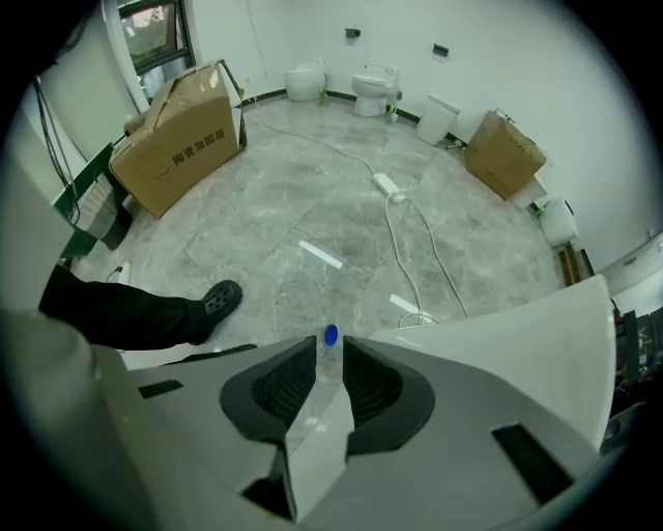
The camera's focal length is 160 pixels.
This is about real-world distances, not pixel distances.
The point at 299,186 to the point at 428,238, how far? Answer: 28.8 inches.
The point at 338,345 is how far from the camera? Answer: 19.9 inches.
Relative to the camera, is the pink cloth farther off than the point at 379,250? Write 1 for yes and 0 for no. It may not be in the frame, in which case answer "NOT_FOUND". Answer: NOT_FOUND
